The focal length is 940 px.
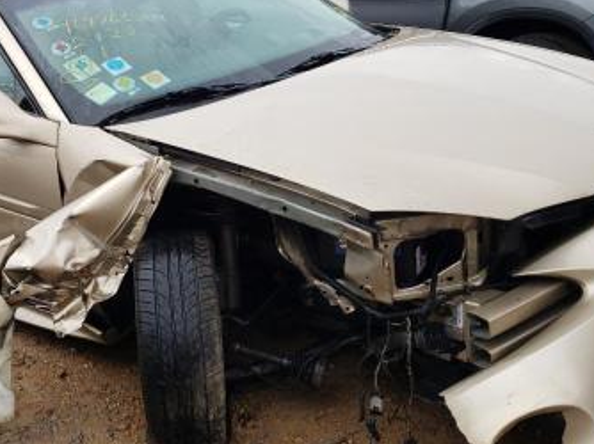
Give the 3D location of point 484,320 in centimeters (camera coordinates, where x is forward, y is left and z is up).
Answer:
(258, -51, -27)

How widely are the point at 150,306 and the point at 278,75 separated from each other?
1047 millimetres

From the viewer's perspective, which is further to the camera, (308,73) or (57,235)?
(308,73)

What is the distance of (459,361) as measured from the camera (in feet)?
9.45

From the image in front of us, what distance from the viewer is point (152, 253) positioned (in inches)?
115

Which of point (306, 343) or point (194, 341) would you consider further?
point (306, 343)

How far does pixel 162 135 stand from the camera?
2.93 metres

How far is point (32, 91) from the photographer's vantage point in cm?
324

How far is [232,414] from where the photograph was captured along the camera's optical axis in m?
3.29

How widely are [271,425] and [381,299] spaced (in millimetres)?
809

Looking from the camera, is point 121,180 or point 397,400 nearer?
point 121,180

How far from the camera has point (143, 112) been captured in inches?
124

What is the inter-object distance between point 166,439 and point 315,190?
0.99m

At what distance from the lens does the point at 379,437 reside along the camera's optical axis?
3.09 m

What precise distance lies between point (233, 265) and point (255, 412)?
0.55 meters

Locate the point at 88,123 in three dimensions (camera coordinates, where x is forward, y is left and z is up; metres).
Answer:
(3.11, 0.69, 0.33)

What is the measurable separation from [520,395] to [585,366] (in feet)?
0.60

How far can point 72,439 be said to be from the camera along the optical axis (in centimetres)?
326

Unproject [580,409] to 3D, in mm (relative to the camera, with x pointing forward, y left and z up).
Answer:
(2384, -707, -469)

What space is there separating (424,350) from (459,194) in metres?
0.56

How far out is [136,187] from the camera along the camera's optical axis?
2.79 meters
